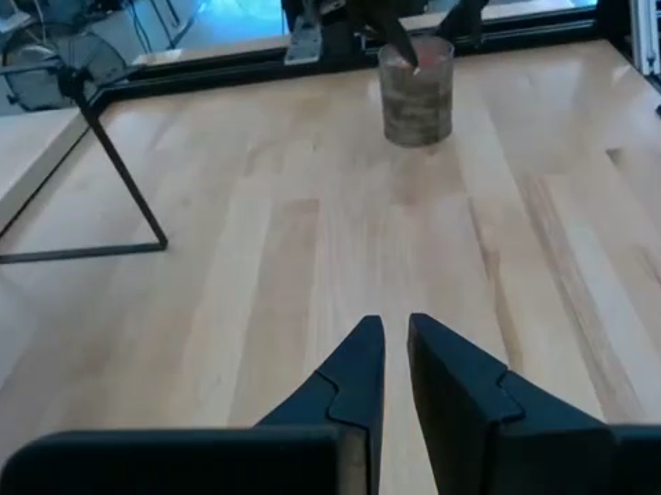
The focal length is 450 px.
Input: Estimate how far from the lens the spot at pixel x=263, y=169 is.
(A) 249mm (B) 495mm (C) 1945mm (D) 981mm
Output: (B)
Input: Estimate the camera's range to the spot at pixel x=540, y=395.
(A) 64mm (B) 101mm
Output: (A)
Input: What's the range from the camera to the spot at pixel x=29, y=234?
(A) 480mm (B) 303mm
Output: (A)
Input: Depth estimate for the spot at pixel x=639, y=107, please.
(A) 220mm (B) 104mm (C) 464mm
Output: (C)
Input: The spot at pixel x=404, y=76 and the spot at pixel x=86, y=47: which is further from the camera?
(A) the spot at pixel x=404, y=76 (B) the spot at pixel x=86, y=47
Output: (B)
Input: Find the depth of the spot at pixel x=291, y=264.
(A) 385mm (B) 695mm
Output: (A)
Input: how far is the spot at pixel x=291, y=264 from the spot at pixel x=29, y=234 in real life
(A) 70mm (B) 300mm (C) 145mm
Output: (B)
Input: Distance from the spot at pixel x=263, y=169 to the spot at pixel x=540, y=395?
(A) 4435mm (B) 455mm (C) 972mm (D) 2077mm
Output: (B)
